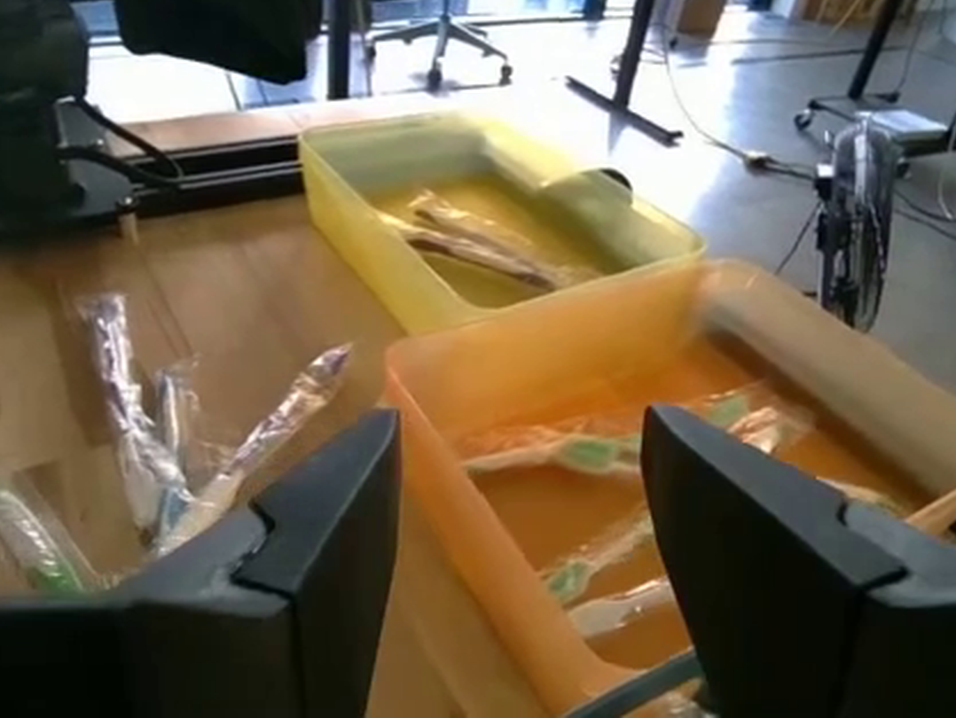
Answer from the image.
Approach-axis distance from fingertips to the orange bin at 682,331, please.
Still 340 millimeters.

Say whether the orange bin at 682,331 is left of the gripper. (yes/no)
no

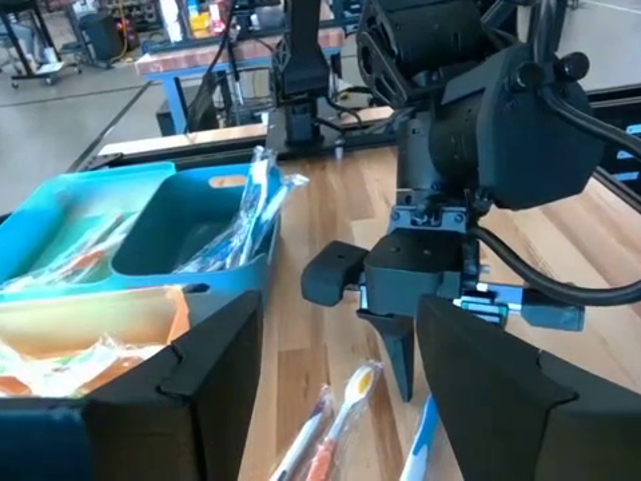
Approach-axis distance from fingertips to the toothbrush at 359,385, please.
Still 181 millimeters.

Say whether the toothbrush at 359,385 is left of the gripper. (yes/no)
no

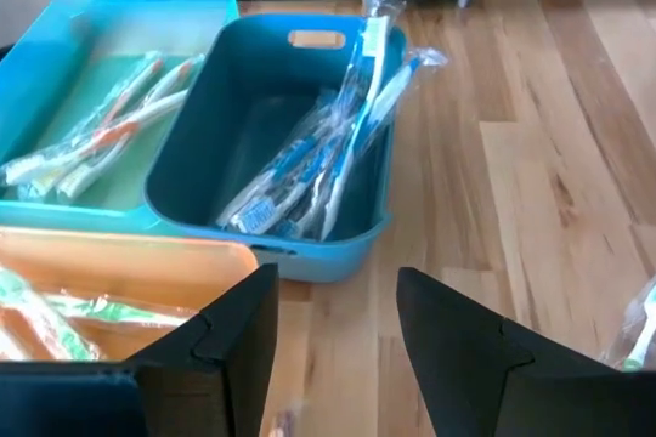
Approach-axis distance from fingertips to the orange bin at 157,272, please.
Still 127 millimeters.

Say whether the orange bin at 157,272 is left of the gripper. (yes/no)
yes

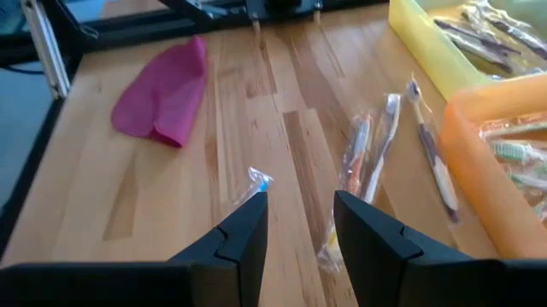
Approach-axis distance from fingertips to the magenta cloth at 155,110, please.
Still 279 millimeters.

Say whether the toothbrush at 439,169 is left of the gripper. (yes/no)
no

